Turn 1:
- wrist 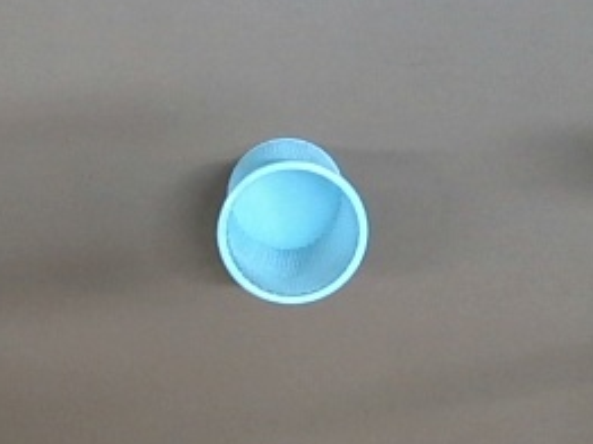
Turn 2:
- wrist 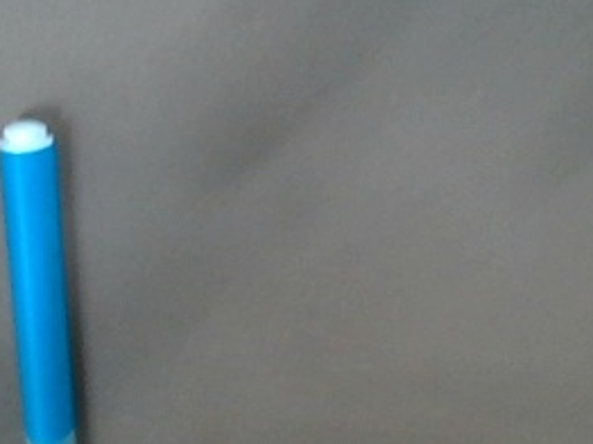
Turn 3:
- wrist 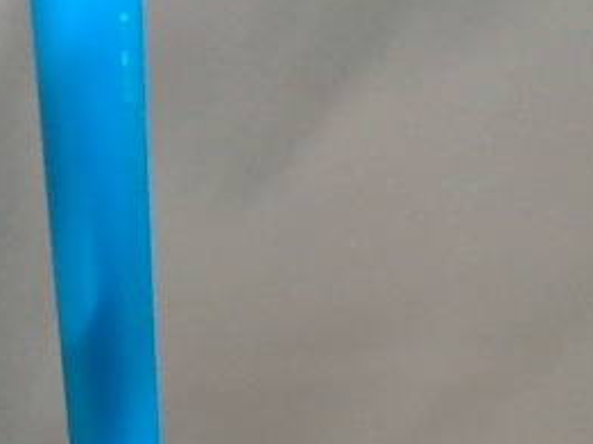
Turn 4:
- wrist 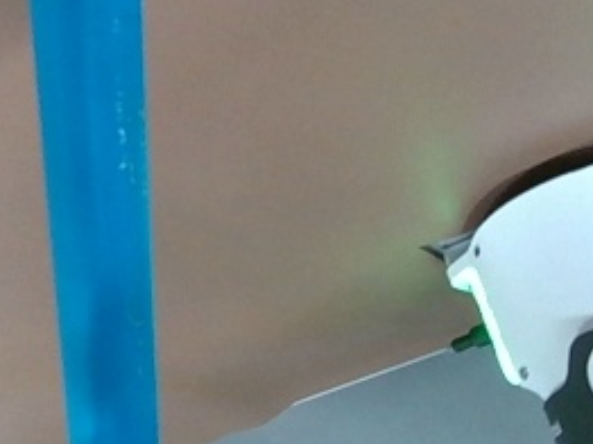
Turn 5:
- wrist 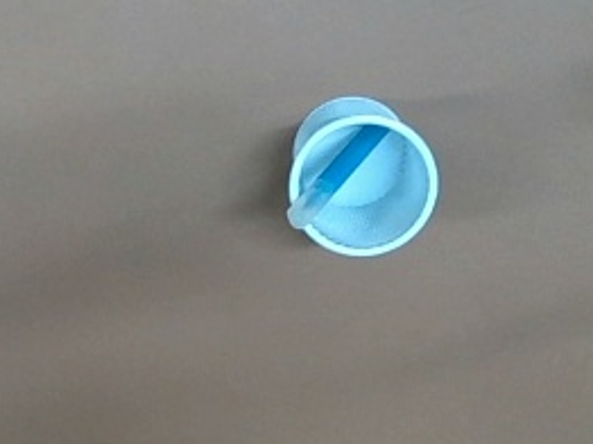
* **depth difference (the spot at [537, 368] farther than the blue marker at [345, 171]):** 10.1 cm
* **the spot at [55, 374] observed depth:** 68.5 cm
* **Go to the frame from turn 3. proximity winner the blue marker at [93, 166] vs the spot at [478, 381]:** the blue marker at [93, 166]
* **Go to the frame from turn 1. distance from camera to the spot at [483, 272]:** 65.8 cm
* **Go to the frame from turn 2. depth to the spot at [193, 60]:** 24.5 cm
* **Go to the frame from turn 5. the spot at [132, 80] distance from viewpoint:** 62.2 cm
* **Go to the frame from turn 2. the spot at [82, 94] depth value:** 24.3 cm
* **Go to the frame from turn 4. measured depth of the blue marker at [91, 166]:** 11.8 cm
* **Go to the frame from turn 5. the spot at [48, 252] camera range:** 65.5 cm
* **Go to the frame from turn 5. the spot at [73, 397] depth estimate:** 69.1 cm
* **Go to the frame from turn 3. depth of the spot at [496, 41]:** 26.0 cm
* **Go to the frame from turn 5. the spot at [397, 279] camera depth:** 67.6 cm
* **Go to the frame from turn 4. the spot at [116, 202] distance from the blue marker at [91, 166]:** 0.7 cm
